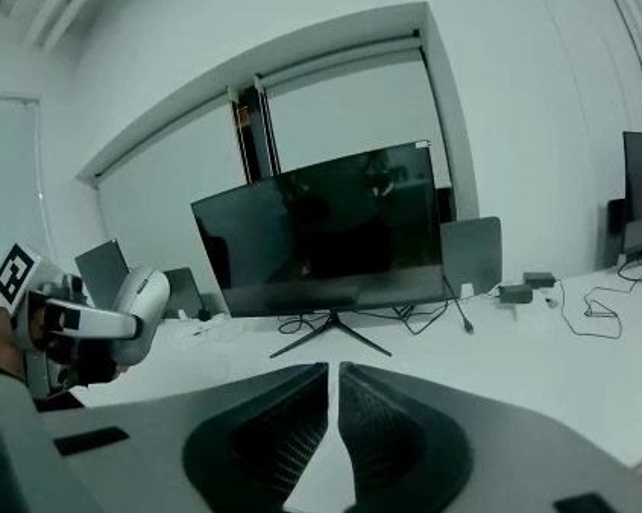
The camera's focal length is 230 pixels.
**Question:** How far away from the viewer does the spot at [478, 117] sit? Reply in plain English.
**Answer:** The z-distance from the camera to the spot at [478, 117] is 0.554 m.

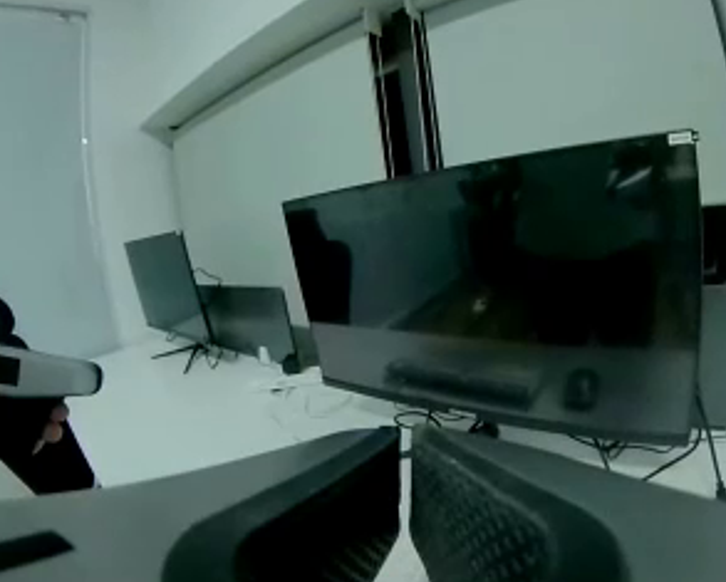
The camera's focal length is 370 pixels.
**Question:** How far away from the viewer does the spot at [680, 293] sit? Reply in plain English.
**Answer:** The z-distance from the camera to the spot at [680, 293] is 0.301 m.

